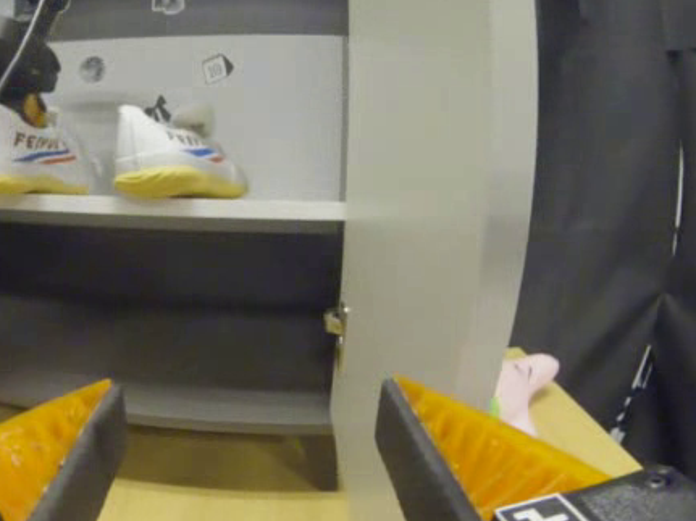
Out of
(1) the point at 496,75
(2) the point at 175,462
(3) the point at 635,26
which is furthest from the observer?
(3) the point at 635,26

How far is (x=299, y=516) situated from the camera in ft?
1.475

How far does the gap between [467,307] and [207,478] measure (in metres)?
0.456

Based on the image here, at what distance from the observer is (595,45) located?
87.7 cm

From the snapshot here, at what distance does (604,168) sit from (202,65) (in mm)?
807

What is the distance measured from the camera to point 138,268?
0.649 m

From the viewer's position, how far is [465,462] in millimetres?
114

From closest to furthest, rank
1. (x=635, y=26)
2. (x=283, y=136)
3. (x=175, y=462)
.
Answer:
(x=175, y=462) → (x=283, y=136) → (x=635, y=26)

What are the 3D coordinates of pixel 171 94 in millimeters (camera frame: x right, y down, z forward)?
(-224, -243, 607)

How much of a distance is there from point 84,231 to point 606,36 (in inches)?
40.84

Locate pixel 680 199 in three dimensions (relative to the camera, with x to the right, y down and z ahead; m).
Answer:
(0.757, -0.118, 0.982)

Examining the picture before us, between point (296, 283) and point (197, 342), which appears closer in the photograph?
point (197, 342)

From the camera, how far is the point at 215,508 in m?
0.446

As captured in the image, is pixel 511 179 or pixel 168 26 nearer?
pixel 511 179

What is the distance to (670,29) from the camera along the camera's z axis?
2.805 feet

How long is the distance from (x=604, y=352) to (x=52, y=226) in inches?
45.69

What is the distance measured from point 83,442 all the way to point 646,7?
1.227 meters

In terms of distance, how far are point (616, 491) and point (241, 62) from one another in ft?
2.125

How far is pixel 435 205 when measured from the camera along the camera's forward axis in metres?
0.181

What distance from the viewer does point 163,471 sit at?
489 millimetres

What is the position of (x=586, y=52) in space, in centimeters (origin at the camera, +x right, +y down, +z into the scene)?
(50.0, -43.9, 88.0)

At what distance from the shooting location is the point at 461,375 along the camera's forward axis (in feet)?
0.499
